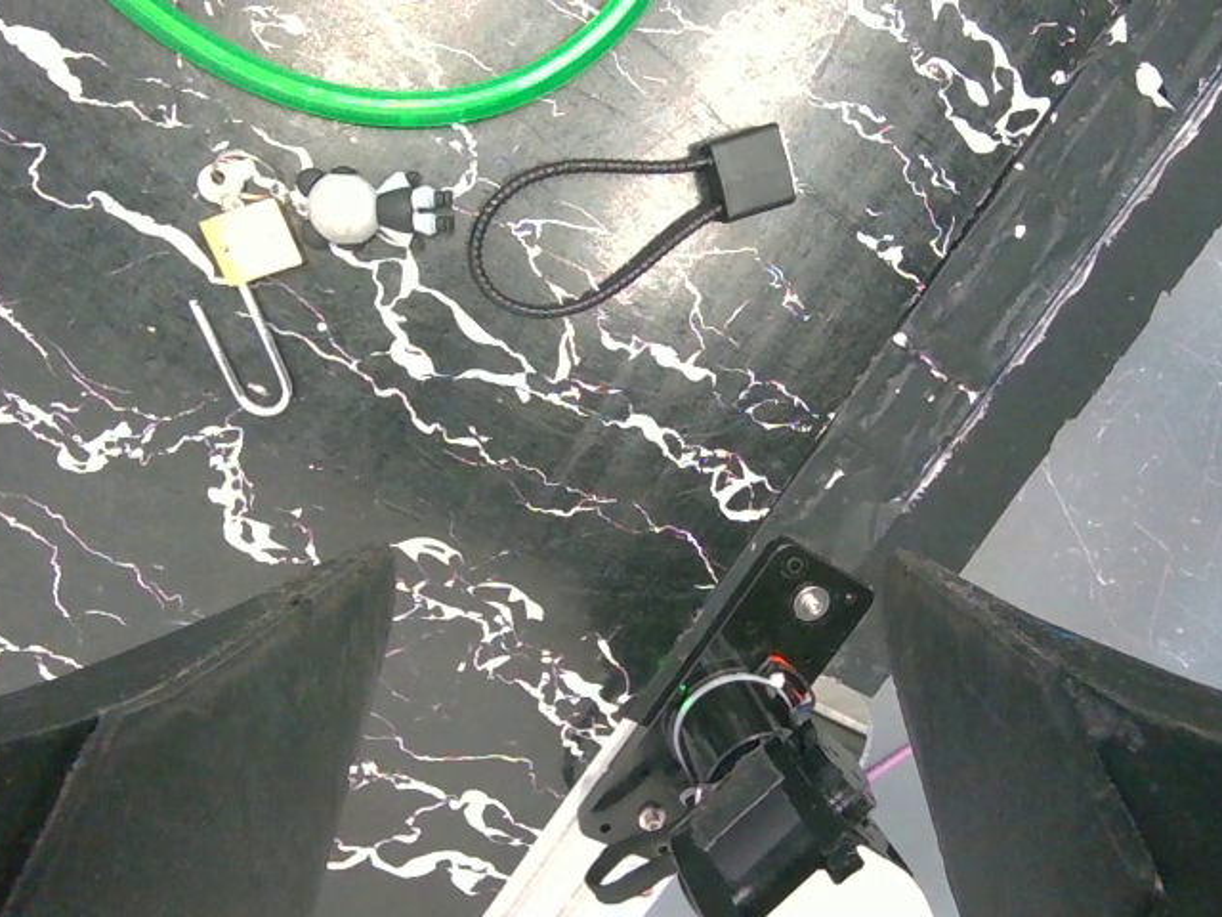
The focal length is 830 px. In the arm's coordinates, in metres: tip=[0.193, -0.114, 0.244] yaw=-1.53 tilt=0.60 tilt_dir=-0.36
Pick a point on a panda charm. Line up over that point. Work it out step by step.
Panda charm: pixel (400, 211)
Going straight down, the gripper lands at: (505, 341)
Offset right in the picture ≈ -0.039 m
Offset up in the picture ≈ 0.055 m
Picture right, in the arm's axes = (cos(yaw), sin(yaw)) = (cos(-1.53), sin(-1.53)) = (0.041, -0.999)
Picture up, in the arm's axes = (-sin(yaw), cos(yaw)) = (0.999, 0.041)
Move = offset right × picture right + offset up × picture up = -0.039 × (0.041, -0.999) + 0.055 × (0.999, 0.041) = (0.053, 0.041) m
Target = tip + move = (0.193, -0.114) + (0.053, 0.041) = (0.246, -0.073) m
Length of the move = √(0.053² + 0.041²) = 0.067 m
Lined up already (within 0.02 m)? 0.067 ≥ 0.02, so no
